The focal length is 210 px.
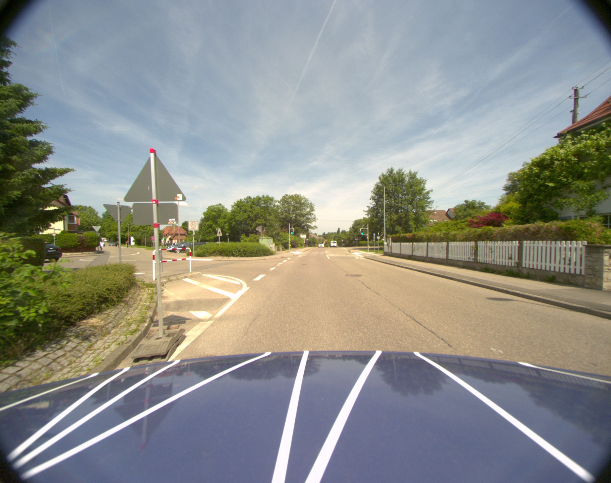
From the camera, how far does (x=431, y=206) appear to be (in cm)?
3782

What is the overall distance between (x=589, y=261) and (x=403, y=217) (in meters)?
31.9

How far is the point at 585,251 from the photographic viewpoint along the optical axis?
627 cm

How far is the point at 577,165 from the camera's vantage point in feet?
36.6

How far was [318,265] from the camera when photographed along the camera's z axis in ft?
51.7

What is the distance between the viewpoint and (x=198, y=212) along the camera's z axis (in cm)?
418

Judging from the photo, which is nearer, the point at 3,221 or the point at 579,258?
the point at 579,258

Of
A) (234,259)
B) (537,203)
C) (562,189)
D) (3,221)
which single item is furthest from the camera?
(234,259)

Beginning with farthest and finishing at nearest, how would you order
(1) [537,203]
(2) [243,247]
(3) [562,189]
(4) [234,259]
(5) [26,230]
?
(2) [243,247] > (4) [234,259] > (1) [537,203] > (3) [562,189] > (5) [26,230]

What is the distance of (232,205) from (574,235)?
241 feet

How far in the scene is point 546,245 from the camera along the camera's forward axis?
769 cm

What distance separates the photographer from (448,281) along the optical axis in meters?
8.97

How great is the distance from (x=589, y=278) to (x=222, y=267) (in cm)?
1655

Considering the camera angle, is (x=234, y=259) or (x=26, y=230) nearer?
(x=26, y=230)

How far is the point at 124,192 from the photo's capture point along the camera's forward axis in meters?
3.08

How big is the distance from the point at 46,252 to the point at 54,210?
266 cm

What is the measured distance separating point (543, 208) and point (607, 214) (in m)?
2.40

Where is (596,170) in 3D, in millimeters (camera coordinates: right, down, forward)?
(12029, -3055, 8914)

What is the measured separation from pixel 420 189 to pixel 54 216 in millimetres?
41104

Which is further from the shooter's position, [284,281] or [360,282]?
[284,281]

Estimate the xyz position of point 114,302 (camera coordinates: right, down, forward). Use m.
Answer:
(-4.04, 1.22, 4.50)

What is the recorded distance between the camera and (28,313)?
249cm

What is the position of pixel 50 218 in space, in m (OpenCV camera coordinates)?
(-9.68, -0.97, 8.11)
